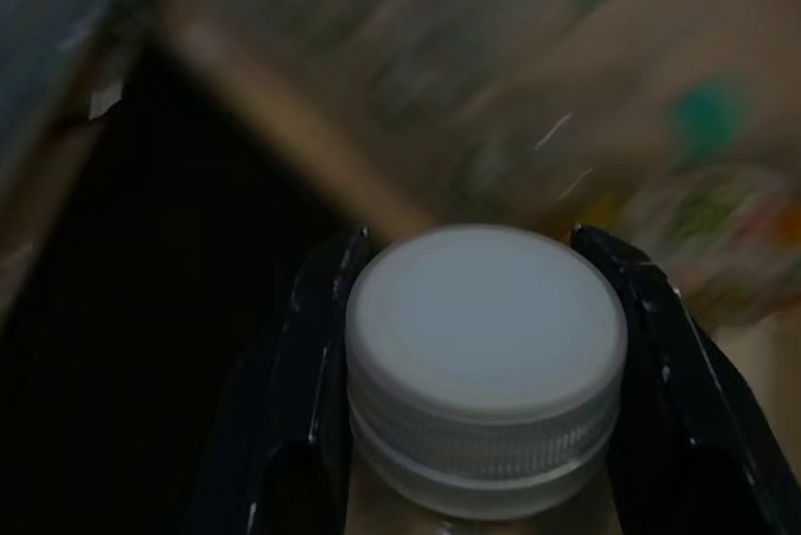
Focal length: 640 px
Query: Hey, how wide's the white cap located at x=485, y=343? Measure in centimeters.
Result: 3.1 cm, roughly.
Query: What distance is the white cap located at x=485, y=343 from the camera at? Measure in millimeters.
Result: 74 mm from the camera.
